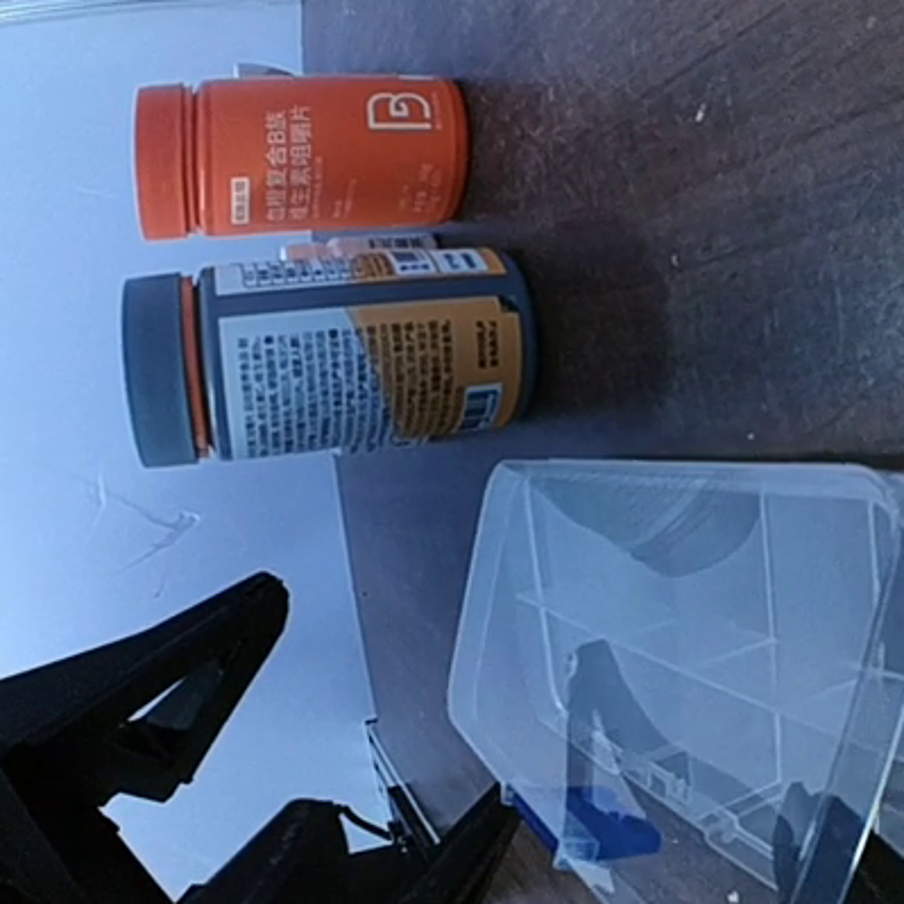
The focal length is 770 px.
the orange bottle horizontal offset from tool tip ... Left: 85 mm
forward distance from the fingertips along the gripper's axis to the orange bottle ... 163 mm
